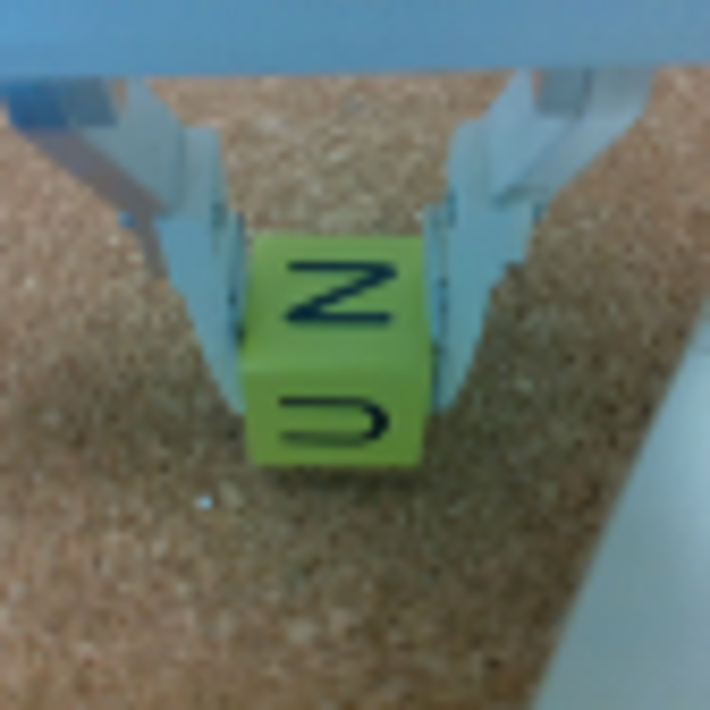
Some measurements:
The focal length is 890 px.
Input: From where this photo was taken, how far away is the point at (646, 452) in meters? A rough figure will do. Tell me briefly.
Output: Approximately 0.20 metres.
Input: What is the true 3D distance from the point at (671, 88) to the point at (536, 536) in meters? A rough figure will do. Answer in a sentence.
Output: The distance is about 0.14 metres.
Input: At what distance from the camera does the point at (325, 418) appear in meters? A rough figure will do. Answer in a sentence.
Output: It's about 0.19 metres away.
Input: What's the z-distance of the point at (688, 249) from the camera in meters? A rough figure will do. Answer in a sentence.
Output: It's 0.23 metres away.
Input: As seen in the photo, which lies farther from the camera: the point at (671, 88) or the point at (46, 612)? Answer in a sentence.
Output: It would be the point at (671, 88).
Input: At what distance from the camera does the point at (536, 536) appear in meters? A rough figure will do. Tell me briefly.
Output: 0.19 metres, roughly.
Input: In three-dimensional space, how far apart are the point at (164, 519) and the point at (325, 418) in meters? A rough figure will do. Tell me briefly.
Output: Roughly 0.04 metres.
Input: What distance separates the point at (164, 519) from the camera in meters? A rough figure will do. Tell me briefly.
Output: Close to 0.20 metres.
